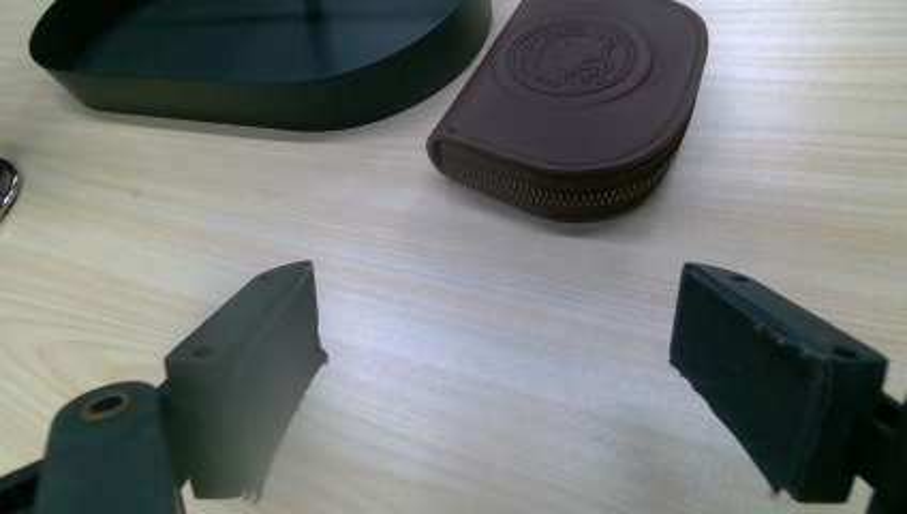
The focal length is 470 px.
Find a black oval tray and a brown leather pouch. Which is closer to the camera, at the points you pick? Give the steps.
Black oval tray: pixel (298, 65), depth ≈ 26.0 cm
Brown leather pouch: pixel (555, 135), depth ≈ 15.9 cm
Depths: 15.9 < 26.0
Answer: brown leather pouch
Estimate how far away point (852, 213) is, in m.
0.152
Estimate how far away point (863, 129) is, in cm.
16.8
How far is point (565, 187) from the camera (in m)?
0.156
